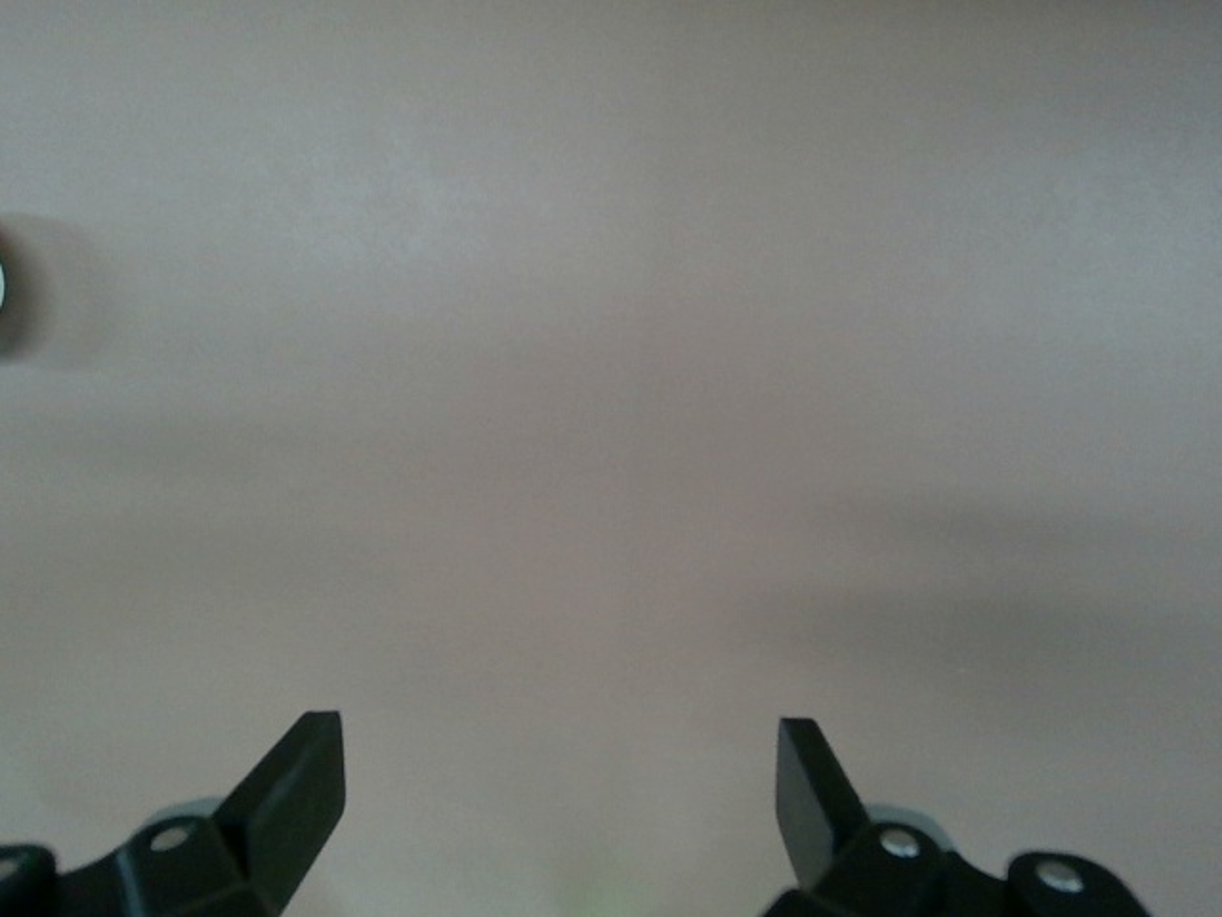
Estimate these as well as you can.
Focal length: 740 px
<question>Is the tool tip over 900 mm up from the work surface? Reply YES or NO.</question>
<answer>NO</answer>
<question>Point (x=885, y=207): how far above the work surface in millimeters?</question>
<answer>0</answer>
